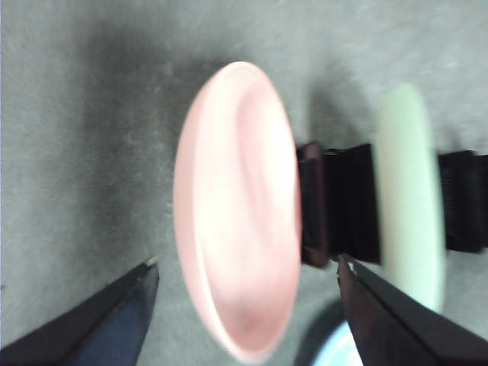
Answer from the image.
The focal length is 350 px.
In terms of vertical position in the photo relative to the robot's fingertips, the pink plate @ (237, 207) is further up.
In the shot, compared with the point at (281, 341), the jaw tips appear higher.
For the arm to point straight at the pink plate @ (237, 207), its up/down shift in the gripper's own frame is 4 cm down.
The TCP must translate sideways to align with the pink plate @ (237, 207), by 1 cm left.
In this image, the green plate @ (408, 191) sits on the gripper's right.
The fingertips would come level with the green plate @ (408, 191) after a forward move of 9 cm.
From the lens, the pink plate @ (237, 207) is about 27 cm away.
